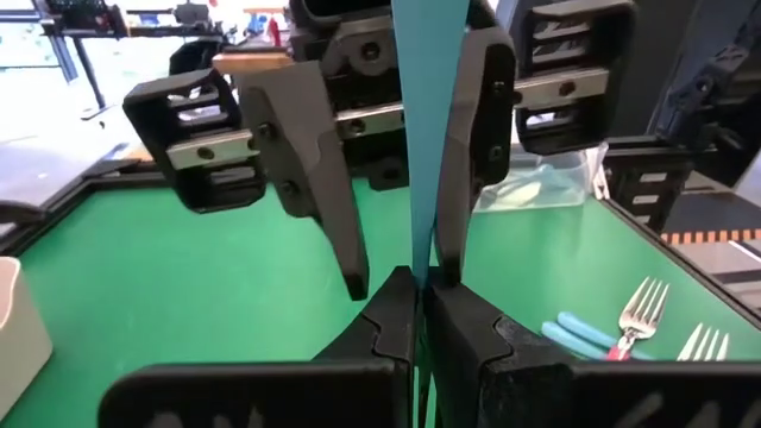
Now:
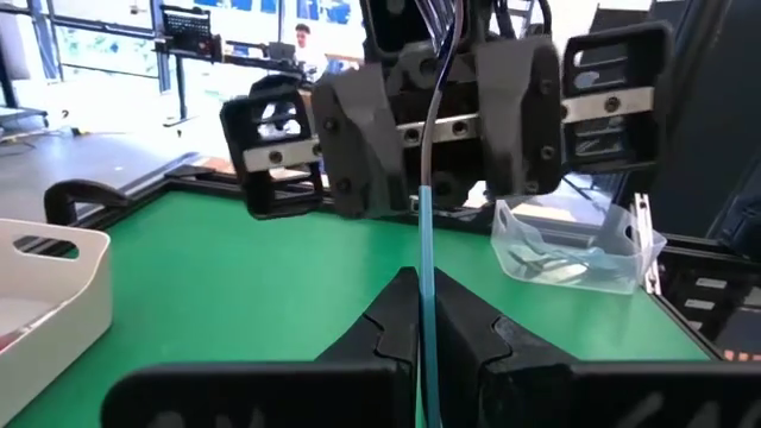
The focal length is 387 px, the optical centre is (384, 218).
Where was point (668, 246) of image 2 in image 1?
[611, 150]
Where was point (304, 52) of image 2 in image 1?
[219, 11]
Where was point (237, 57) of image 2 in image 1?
[144, 28]
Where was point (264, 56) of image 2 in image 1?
[177, 22]
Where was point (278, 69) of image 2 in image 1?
[195, 34]
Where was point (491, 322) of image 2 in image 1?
on the gripper
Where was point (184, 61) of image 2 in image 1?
[85, 41]
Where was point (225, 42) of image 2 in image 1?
[126, 12]
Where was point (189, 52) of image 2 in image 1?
[87, 31]
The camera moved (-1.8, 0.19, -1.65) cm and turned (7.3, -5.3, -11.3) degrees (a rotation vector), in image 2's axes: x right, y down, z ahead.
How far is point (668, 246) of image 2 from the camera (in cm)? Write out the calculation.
Same point in image 1: (611, 150)
Lens distortion: small
Without the rotation = (611, 150) rotated by (-7.3, 5.3, 11.3) degrees = (665, 249)
Parallax in x = 665 - 668 = -3 px, too small to triangulate
Depth by eye ≈ 64.5 cm
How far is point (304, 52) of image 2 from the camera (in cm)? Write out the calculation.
Same point in image 1: (219, 11)
Lens distortion: small
Without the rotation = (219, 11) rotated by (-7.3, 5.3, 11.3) degrees = (303, 53)
Parallax in x = 303 - 304 = -1 px, too small to triangulate
Depth by eye ≈ 354.3 cm
